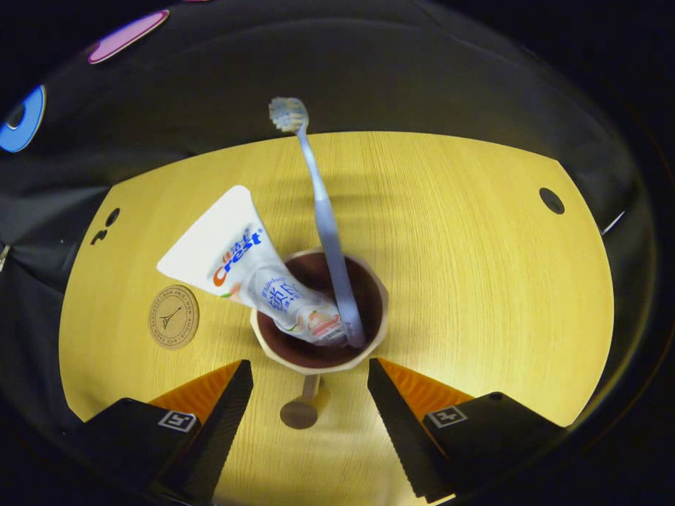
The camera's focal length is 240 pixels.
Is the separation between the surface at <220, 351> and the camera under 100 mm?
Nope.
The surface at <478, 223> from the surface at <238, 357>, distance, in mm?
316 mm.
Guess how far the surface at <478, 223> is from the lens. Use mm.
240 mm.
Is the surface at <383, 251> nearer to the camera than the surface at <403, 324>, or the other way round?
The surface at <403, 324>.
